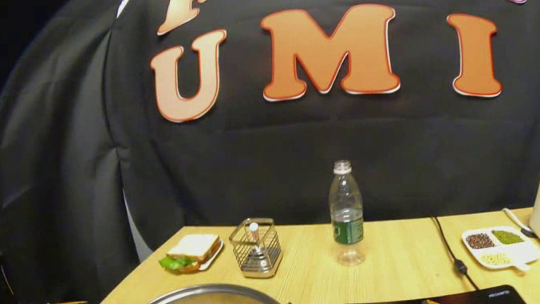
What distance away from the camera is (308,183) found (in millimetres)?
727

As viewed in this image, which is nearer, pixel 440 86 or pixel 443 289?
pixel 443 289

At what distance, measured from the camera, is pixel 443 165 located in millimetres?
610

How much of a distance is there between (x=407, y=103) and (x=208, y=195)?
68.1 cm

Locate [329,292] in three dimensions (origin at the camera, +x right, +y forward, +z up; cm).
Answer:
(9.6, 39.6, -29.3)

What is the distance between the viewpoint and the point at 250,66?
72.4 cm

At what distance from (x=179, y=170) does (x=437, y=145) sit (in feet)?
2.679

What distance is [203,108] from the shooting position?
0.773 meters

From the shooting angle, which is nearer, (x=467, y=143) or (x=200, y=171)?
(x=467, y=143)

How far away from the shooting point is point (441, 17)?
551 mm

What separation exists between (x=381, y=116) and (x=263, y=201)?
44.8cm

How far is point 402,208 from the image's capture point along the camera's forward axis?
661 millimetres

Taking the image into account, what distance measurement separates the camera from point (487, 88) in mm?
537

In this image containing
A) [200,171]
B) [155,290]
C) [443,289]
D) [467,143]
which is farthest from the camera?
[200,171]

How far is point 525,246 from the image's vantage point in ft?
0.945

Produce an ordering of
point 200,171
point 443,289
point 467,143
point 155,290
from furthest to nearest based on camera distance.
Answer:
1. point 200,171
2. point 467,143
3. point 155,290
4. point 443,289

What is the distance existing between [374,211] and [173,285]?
0.605 meters

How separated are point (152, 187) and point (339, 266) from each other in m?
0.722

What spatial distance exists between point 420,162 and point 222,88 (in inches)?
24.96

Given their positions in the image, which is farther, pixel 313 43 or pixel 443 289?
pixel 313 43

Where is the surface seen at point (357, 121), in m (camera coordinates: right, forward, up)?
(0.233, 0.665, 0.099)

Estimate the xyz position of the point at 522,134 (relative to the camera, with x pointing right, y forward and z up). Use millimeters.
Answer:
(771, 511, 117)

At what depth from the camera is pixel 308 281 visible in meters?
0.446
